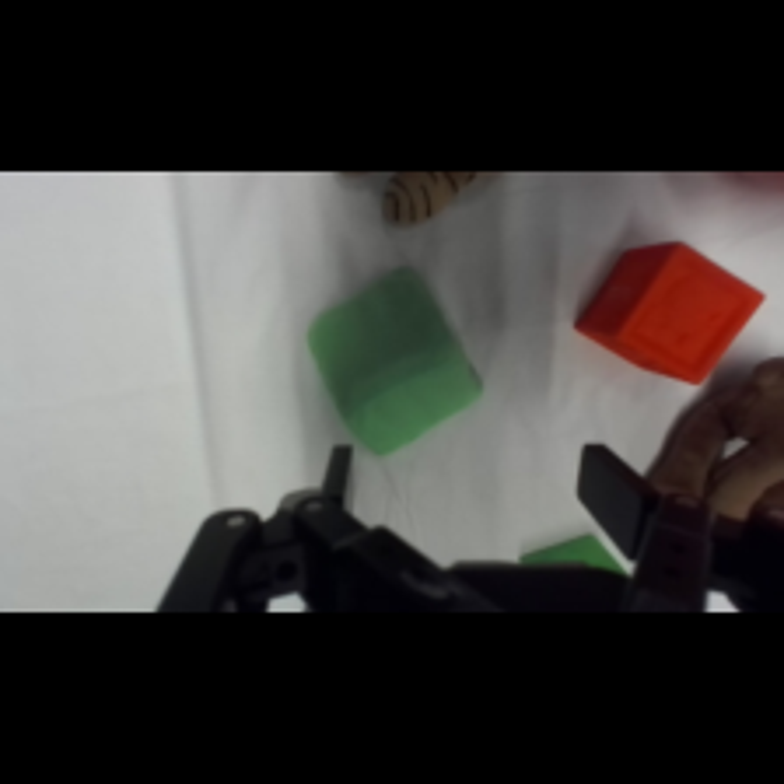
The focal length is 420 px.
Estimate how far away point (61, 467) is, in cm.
29.5
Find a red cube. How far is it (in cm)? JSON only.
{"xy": [670, 309], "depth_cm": 22.2}
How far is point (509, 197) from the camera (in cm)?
25.4
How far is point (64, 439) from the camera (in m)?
0.290
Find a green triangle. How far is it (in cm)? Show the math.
Pixel: (393, 358)
Opposite edges: (330, 398), (450, 326)
Size in pixels = √((450 - 330)² + (398 - 326)²) = 140 px
True size ≈ 7.4 cm
Depth = focal length · true size / size in pixels = 420 · 7.4 / 140 = 22.2 cm
